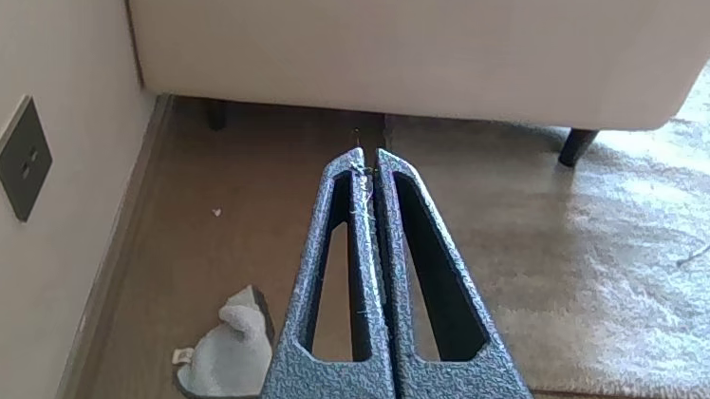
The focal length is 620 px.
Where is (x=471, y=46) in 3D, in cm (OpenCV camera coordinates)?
(16.3, -21.9, 90.3)

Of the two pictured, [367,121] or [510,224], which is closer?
[510,224]

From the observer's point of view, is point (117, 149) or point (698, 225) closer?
point (117, 149)

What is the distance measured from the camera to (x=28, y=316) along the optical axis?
1.937 ft

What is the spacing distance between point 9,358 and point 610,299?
827 millimetres

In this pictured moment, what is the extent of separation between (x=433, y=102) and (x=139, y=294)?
530mm

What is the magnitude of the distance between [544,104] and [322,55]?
355mm

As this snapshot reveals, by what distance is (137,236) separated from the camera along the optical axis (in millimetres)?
942

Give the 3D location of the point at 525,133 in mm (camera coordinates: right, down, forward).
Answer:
(322, -126, 1214)

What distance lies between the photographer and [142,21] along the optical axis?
33.80 inches

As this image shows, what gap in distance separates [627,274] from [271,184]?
59.5cm

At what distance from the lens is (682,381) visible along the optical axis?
35.30 inches

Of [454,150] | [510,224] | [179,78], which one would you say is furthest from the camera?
[454,150]

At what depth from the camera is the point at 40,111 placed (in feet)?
1.901

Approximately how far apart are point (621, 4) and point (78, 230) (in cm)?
76.0

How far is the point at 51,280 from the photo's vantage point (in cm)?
64.0

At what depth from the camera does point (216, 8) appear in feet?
2.773

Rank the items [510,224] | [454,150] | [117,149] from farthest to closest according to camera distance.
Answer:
1. [454,150]
2. [510,224]
3. [117,149]

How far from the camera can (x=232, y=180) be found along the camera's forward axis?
1.051m

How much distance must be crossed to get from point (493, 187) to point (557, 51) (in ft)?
0.908

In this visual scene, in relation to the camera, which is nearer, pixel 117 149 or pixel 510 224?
pixel 117 149

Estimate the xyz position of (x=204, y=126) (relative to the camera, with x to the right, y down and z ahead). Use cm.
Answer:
(-28.2, -13.4, 113.3)

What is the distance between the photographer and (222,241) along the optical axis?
96.2cm
